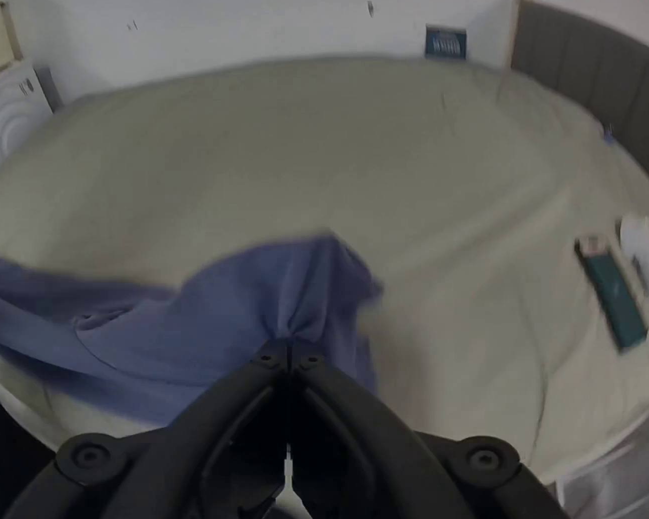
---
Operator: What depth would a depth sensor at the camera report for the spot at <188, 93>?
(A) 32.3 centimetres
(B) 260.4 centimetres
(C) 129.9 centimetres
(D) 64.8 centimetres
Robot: D
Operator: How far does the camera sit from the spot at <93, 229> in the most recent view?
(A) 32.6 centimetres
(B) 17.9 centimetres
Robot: A
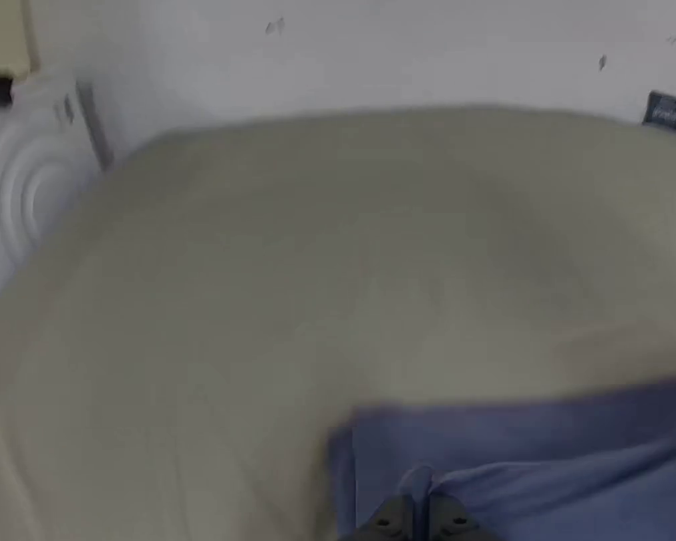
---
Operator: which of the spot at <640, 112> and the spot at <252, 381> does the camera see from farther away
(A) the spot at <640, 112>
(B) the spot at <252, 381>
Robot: A
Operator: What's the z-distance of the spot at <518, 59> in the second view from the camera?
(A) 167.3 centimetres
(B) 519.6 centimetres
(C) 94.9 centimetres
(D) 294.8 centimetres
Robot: C
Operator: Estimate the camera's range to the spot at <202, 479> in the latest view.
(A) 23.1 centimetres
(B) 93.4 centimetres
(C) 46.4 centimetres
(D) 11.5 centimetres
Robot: A
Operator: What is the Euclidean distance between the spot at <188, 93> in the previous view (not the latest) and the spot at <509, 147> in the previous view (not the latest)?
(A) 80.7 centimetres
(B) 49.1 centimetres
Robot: A
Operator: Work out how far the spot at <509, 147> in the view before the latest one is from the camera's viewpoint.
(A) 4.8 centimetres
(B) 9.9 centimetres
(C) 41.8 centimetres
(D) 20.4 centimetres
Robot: C
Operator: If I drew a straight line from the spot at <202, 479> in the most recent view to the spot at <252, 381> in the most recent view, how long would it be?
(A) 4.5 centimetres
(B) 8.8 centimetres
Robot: B
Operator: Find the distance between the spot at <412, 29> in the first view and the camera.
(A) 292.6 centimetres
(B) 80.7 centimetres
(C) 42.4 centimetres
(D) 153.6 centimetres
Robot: B
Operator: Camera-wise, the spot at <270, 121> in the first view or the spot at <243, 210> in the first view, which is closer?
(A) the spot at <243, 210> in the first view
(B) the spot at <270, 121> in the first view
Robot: A
